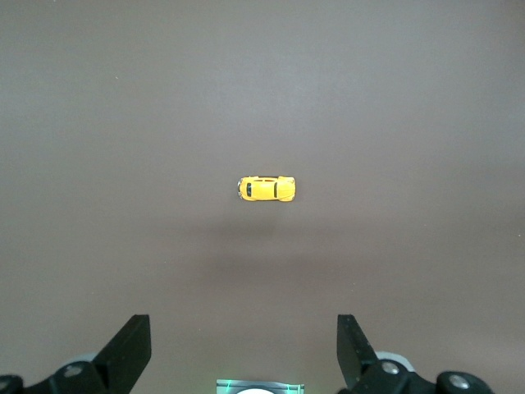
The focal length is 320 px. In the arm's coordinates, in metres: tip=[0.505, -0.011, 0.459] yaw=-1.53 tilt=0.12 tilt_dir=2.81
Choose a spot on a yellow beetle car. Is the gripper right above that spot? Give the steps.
Yellow beetle car: pixel (254, 188)
Where the gripper would land: (270, 186)
Gap right in the image ~ -0.028 m
Gap up in the image ~ -0.004 m
Image right, in the arm's axes = (cos(yaw), sin(yaw)) = (cos(-1.53), sin(-1.53)) = (0.041, -0.999)
Image up, in the arm's axes = (-sin(yaw), cos(yaw)) = (0.999, 0.041)
Move = gap right * image right + gap up * image up = -0.028 * (0.041, -0.999) + (-0.004) * (0.999, 0.041) = (-0.005, 0.028) m
Goal = tip + move = (0.505, -0.011) + (-0.005, 0.028) = (0.500, 0.017) m
Distance to move = sqrt((-0.005)**2 + 0.028**2) = 0.028 m
Lined up (within 0.02 m)? 0.028 >= 0.02, so no
